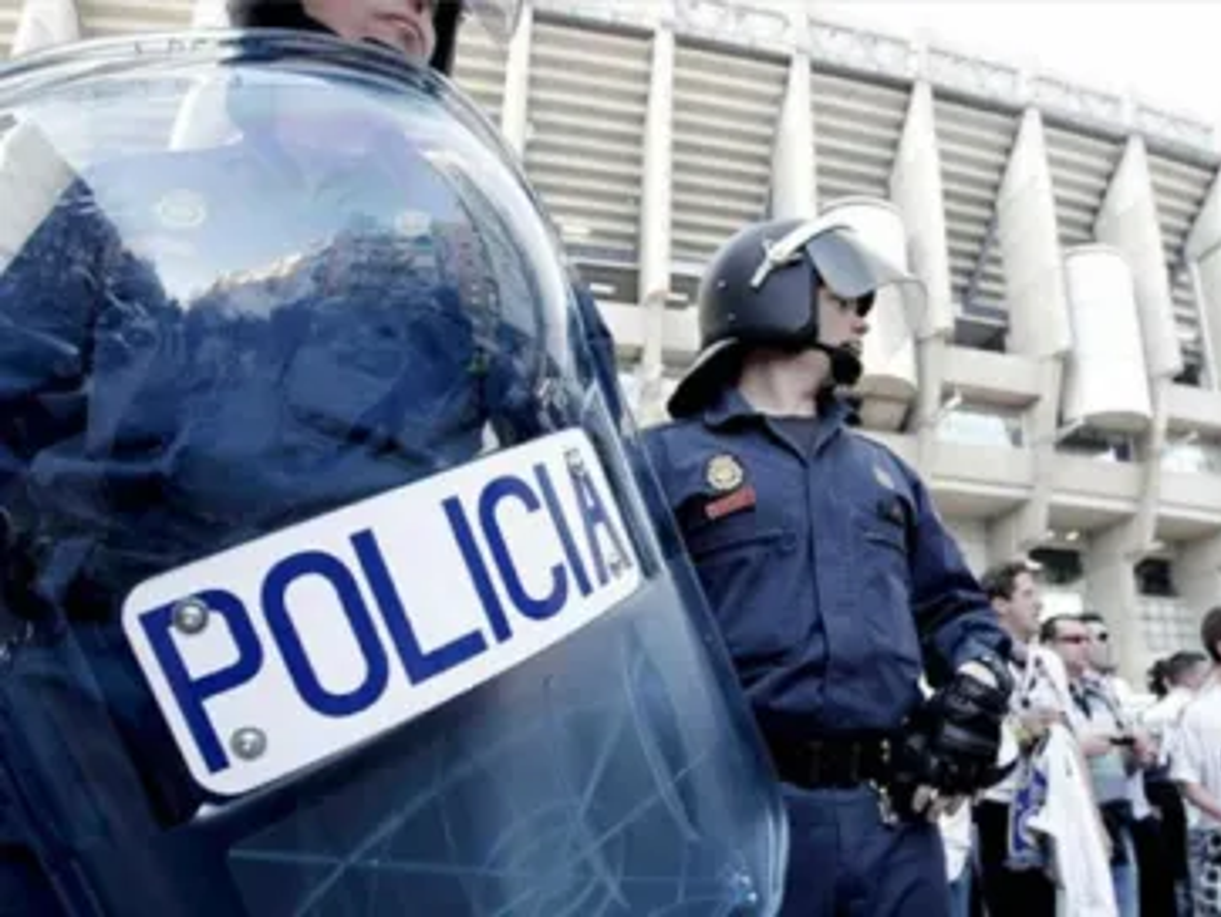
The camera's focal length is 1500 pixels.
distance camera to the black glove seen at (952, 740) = 236.8 centimetres.
